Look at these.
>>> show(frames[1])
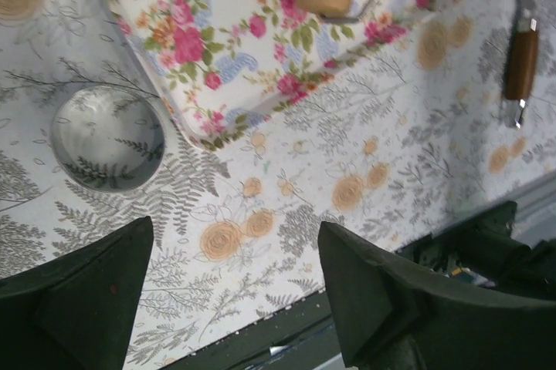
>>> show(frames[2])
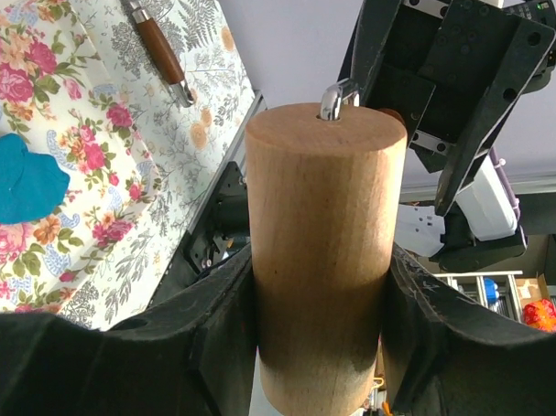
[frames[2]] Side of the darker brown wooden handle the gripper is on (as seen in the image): right
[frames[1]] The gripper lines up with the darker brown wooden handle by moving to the right.
